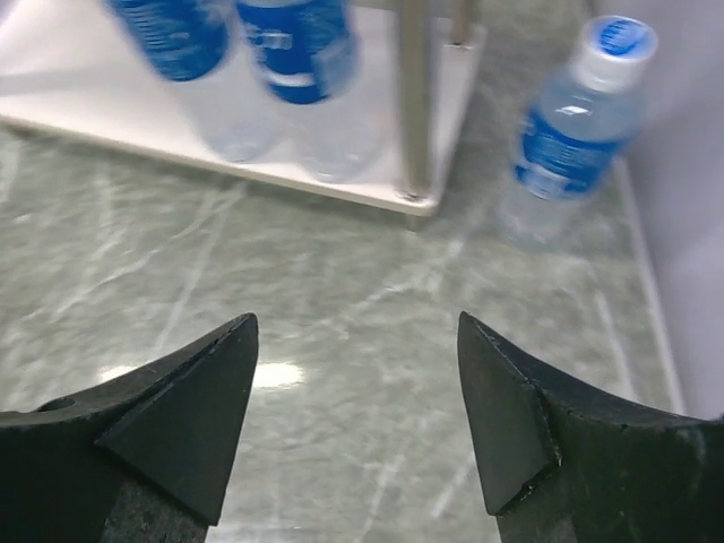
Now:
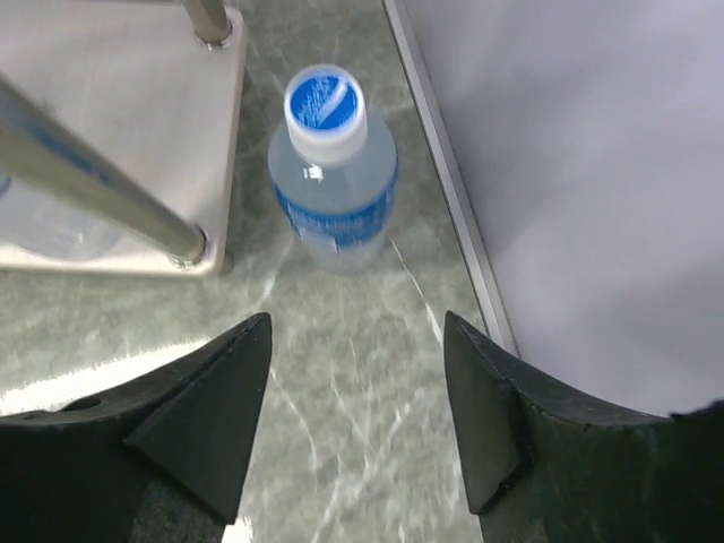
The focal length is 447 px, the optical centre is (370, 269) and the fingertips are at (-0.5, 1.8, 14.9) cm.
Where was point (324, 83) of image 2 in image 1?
[629, 24]
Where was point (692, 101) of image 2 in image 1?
out of view
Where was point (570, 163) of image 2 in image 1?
out of view
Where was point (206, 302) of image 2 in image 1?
[400, 249]
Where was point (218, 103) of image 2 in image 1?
[456, 88]
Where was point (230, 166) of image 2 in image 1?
[456, 135]
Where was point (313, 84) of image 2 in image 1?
[616, 24]
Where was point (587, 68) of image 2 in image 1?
out of view
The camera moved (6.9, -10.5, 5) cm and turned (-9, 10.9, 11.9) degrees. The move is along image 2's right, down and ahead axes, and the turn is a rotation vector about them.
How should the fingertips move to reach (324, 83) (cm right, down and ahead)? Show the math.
In image 1: (629, 24)
Lens distortion: small
Corrected for the turn = (629, 24) rotated by (9, -10.9, -11.9) degrees = (485, -94)
Shift in y = -94 - 83 = -177 px
Pixels from centre = -94 - 269 = -363 px
Depth = (focal length · move down - pixels from centre · move ahead) / shift = (447 · (-10.5) - (-363) · 5) / (-177) = (-4693.5 - (-1815)) / (-177) = -2878.5 / (-177) = 16.3 cm
Right of the camera = (x - centre x) · depth / focal length = (324 - 370) · 16.3 / 447 = -1.7 cm
Down from the camera = (y - centre y) · depth / focal length = (83 - 269) · 16.3 / 447 = -6.8 cm
Offset = (right, down, depth) - fingertips = (-1.7, -6.8, 16.3) - (-0.5, 1.8, 14.9) = (-1.2, -8.6, 1.4) cm
Between the fingers? no
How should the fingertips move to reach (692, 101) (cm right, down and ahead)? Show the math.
In image 1: out of view, so can't triangulate
Depth by eye ≈ 15.8 cm
Right of the camera ≈ 11.6 cm
Down from the camera ≈ -6.0 cm
Offset = (right, down, depth) - fingertips = (11.6, -6.0, 15.8) - (-0.5, 1.8, 14.9) = (12.1, -7.8, 0.9) cm
Between the fingers? no
